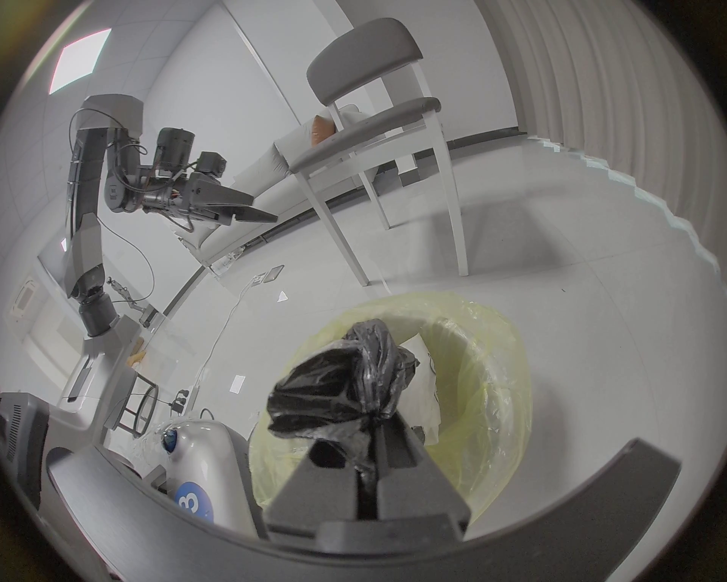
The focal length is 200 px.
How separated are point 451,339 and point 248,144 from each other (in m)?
2.768

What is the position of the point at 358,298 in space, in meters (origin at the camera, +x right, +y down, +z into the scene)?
(-0.016, 0.022, 0.665)

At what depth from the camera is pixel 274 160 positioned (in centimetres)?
164.6

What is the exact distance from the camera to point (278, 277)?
3.574ft

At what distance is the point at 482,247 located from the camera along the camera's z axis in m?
0.564

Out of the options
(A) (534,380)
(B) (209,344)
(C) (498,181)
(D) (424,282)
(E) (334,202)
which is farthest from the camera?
(E) (334,202)

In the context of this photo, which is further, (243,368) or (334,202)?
(334,202)

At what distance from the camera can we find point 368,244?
88.8 centimetres

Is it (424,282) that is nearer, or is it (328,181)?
(328,181)

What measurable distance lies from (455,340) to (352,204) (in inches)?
58.53

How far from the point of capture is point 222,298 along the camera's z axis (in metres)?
1.373

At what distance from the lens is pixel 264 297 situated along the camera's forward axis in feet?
3.272

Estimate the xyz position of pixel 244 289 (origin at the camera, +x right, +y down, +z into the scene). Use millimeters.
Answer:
(-839, -18, 1248)

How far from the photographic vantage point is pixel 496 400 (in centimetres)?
12.5

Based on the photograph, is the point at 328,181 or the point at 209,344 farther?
the point at 209,344

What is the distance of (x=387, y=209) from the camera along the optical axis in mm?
1084

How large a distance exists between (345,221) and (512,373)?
1.249m

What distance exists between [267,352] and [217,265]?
91.21 inches

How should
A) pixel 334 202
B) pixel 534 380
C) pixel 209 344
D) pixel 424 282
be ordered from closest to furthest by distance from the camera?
pixel 534 380 < pixel 424 282 < pixel 209 344 < pixel 334 202

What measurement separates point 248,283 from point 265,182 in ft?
3.996

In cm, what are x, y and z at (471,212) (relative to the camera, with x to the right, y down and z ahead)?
(45.2, -32.9, 72.0)

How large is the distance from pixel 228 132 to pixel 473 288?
2.927 meters

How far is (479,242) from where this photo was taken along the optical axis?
1.926 feet
